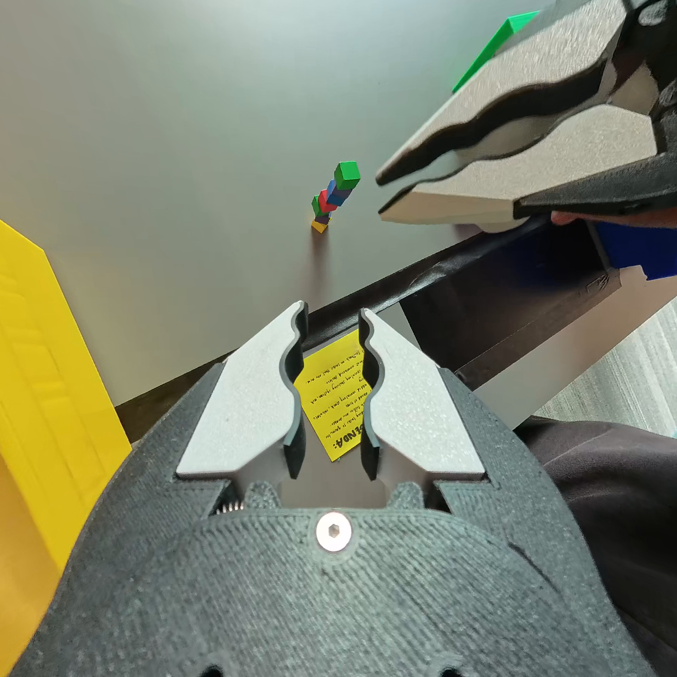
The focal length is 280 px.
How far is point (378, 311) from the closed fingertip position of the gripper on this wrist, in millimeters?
87

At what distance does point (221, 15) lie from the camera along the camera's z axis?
20.8 cm

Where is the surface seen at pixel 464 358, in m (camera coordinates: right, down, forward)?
(0.114, 0.018, 0.256)

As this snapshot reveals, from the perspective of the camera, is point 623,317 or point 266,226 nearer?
point 266,226

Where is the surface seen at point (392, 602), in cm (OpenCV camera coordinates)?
(0.8, 3.9, 4.2)

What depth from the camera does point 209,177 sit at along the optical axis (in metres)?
0.20

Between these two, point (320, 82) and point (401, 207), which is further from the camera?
point (320, 82)

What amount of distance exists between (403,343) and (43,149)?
24.1cm

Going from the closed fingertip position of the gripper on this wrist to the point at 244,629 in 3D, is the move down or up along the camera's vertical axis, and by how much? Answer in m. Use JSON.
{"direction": "down", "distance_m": 0.055}

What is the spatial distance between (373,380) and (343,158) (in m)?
0.20

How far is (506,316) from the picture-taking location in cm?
27.3

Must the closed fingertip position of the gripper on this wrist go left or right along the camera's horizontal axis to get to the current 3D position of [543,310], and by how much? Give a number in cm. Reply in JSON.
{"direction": "right", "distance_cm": 20.8}

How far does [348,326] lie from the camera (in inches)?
8.84

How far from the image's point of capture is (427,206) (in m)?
0.14

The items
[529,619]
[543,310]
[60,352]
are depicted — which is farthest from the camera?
[543,310]

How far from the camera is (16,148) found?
167 millimetres

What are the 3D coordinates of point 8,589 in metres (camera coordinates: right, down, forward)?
(-0.176, 0.134, 0.151)

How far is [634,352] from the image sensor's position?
148.8cm

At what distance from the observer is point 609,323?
1.039ft

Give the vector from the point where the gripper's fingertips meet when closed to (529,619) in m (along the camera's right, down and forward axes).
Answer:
(0.028, 0.055, -0.112)

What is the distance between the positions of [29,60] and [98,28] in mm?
47

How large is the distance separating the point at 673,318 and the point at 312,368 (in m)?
2.38

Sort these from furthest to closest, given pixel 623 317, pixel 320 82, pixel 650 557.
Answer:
pixel 623 317 → pixel 320 82 → pixel 650 557

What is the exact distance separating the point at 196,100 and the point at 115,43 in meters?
0.06

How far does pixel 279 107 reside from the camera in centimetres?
21.7

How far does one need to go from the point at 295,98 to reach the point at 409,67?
0.12 meters

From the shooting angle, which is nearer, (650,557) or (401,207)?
(401,207)
